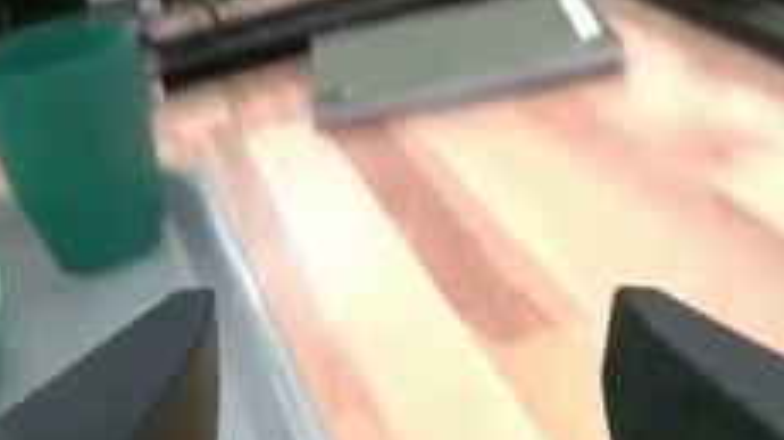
Prompt: If the hand sits mid-frame, which side of it, left or right, has more room to spare because of the cup?
Response: right

Prompt: Suppose the cup gets flicked horizontally so it crosses the whole picture before leaving. Does it go right or left?
Response: right

